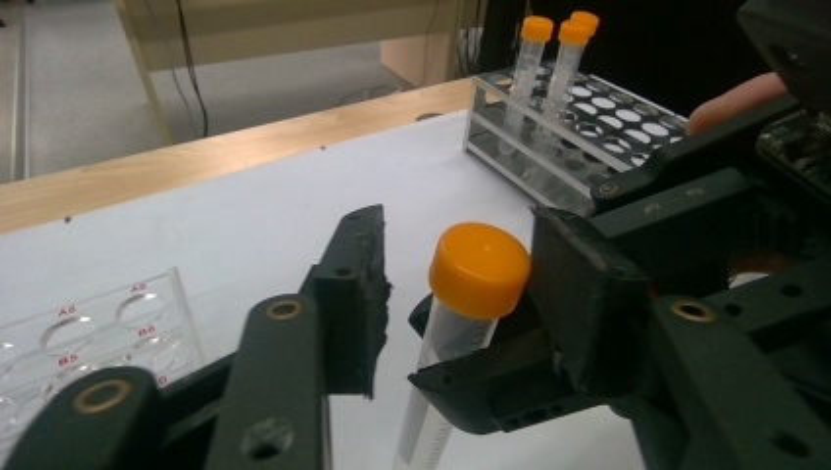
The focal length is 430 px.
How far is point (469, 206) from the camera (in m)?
0.34
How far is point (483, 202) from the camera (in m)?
0.35
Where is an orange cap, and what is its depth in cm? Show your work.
Position in the image: (481, 269)
Edge pixels: (464, 315), (493, 227)
Size in the image = sqrt((493 - 464)^2 + (315 - 227)^2) = 93 px
Real size ≈ 2.1 cm
Depth = focal length * real size / size in the image = 430 * 2.1 / 93 = 9.7 cm
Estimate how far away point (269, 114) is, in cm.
184.5
